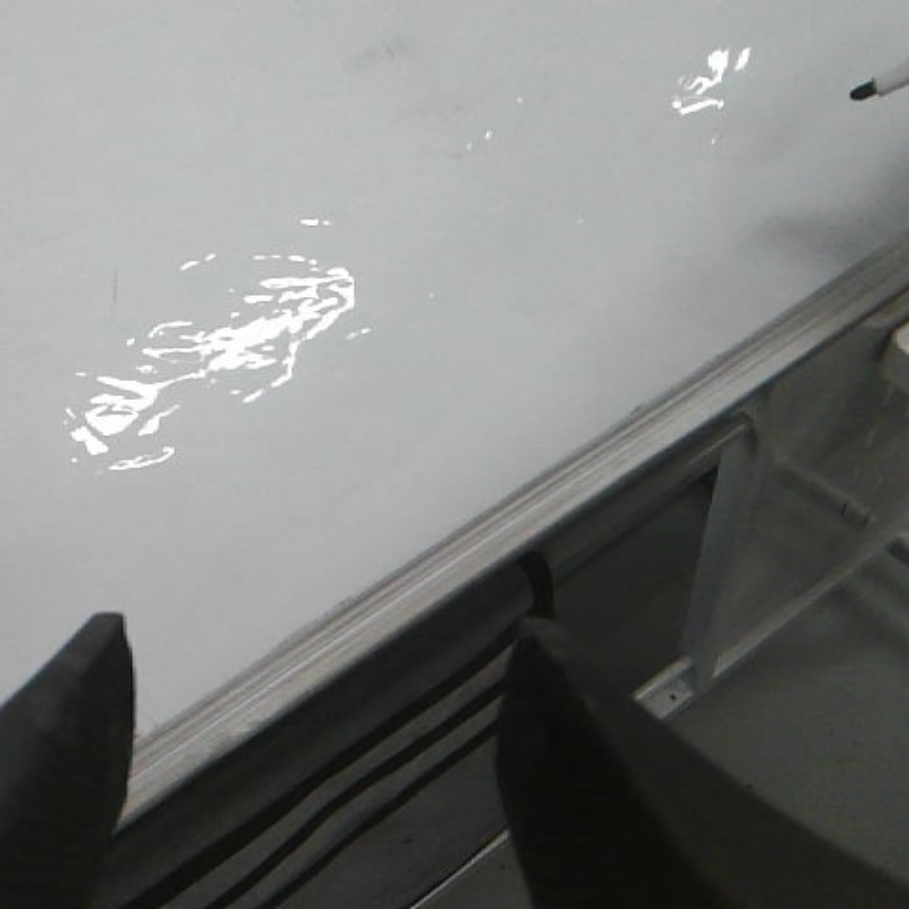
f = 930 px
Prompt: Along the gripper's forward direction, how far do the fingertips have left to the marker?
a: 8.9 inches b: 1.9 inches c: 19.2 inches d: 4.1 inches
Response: a

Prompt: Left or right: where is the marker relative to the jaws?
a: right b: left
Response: a

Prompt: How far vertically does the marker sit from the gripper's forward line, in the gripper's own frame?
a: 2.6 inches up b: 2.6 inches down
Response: a

